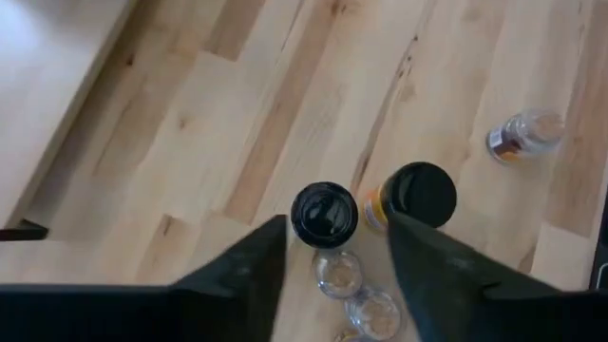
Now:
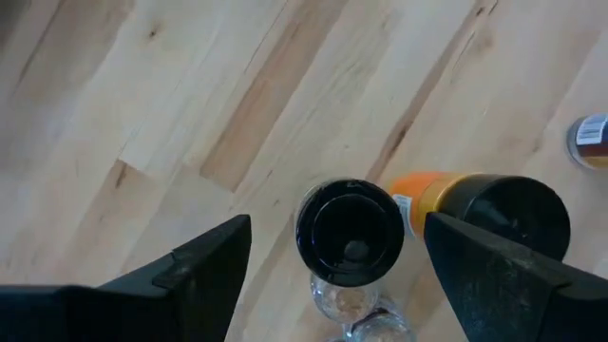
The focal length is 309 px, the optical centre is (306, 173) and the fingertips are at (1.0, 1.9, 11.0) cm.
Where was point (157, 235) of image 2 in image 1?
[197, 263]
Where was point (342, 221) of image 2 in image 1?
[319, 206]
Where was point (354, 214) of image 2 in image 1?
[326, 201]
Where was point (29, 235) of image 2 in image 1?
[103, 278]
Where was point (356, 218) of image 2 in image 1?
[328, 203]
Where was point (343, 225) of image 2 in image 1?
[321, 209]
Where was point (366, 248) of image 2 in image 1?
[337, 221]
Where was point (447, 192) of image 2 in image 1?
[383, 185]
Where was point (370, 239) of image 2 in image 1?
[339, 214]
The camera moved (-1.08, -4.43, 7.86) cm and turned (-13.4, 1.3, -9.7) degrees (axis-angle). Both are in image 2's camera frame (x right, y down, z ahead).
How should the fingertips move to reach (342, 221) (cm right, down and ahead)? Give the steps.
Same point in image 1: (319, 206)
Lens distortion: small
Without the rotation = (319, 206) rotated by (13.4, -1.3, 9.7) degrees = (312, 135)
Parallax in y = 135 - 221 = -86 px
Pixels from centre = 135 - 173 = -38 px
Depth = (focal length * move down - pixels from centre * move ahead) / parallax = (309 * (-4.43) - (-38) * 7.86) / (-86) = (-1368.87 - (-298.68)) / (-86) = -1070.19 / (-86) = 12.4 cm
Right of the camera = (x - centre x) * depth / focal length = (342 - 306) * 12.4 / 309 = 1.4 cm
Down from the camera = (y - centre y) * depth / focal length = (221 - 173) * 12.4 / 309 = 1.9 cm
From the fingertips = (right, down, depth) - fingertips = (1.4, 1.9, 12.4) - (1.0, 1.9, 11.0) = (0.4, 0.0, 1.4) cm
Between the fingers? maybe
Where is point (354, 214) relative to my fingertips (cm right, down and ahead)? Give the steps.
Same point in image 1: (326, 201)
Lens distortion: small
Without the rotation = (326, 201) rotated by (13.4, -1.3, 9.7) degrees = (320, 131)
Parallax in y = 131 - 214 = -83 px
Pixels from centre = 131 - 173 = -42 px
Depth = (focal length * move down - pixels from centre * move ahead) / parallax = (309 * (-4.43) - (-42) * 7.86) / (-83) = (-1368.87 - (-330.12)) / (-83) = -1038.75 / (-83) = 12.5 cm
Right of the camera = (x - centre x) * depth / focal length = (354 - 306) * 12.5 / 309 = 1.9 cm
Down from the camera = (y - centre y) * depth / focal length = (214 - 173) * 12.5 / 309 = 1.7 cm
From the fingertips = (right, down, depth) - fingertips = (1.9, 1.7, 12.5) - (1.0, 1.9, 11.0) = (0.9, -0.2, 1.5) cm
Between the fingers? no
